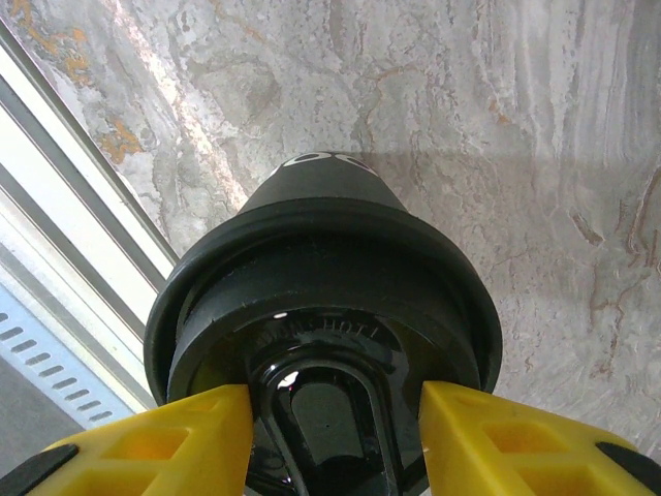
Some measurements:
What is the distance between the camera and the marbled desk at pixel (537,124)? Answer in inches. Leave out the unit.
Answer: 7.1
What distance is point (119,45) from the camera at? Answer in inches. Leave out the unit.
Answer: 6.4
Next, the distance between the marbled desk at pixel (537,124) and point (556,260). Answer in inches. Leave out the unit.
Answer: 3.0
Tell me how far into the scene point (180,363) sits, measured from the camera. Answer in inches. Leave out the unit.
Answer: 3.3
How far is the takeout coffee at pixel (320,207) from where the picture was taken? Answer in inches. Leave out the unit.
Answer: 3.3
